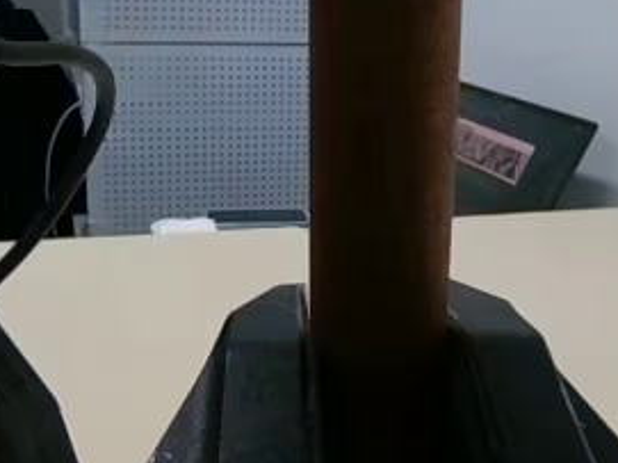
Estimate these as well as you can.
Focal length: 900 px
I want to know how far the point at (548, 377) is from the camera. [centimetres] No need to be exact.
7 cm
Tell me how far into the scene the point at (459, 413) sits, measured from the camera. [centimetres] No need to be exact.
7 cm
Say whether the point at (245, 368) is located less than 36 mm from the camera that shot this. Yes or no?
No
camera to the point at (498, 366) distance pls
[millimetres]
74 mm
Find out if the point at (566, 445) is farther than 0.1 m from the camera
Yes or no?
No
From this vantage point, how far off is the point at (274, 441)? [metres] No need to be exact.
0.07 m
